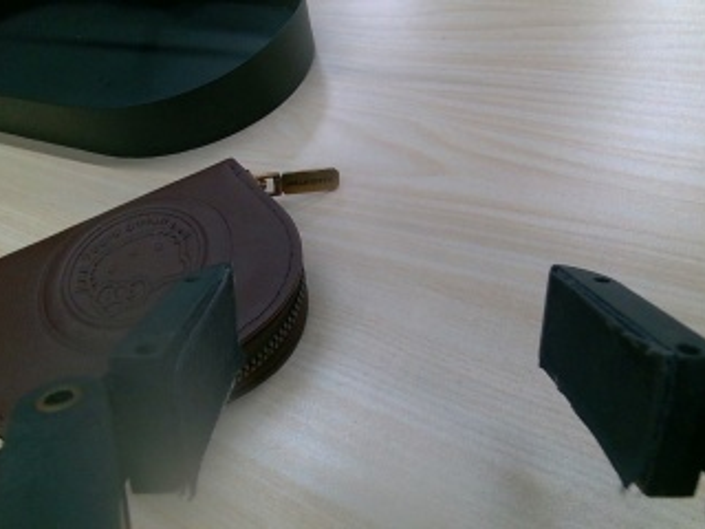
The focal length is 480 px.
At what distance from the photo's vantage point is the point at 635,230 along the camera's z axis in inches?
6.80

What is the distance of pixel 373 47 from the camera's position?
0.875 feet

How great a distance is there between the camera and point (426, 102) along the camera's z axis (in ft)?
0.759

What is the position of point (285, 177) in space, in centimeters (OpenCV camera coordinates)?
(-2.8, -3.6, 19.8)

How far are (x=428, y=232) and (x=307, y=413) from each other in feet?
0.266

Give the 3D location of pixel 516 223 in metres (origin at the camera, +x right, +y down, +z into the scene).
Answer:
(0.062, -0.015, 0.181)

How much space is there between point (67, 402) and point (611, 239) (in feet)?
0.564

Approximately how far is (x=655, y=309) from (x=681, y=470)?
0.079 feet

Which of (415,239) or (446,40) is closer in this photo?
(415,239)

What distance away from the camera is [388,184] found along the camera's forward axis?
0.664ft

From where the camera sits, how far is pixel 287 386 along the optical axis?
155 millimetres

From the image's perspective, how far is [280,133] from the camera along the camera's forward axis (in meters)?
0.232

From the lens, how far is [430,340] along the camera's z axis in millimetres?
158

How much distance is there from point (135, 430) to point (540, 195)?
167mm

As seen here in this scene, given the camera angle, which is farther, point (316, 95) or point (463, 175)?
point (316, 95)

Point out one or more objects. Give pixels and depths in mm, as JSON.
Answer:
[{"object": "tray", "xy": [113, 109], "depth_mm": 213}, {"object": "brown pouch", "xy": [146, 292], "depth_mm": 150}]

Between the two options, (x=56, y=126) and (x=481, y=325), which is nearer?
(x=481, y=325)

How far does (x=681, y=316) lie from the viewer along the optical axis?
0.497 feet
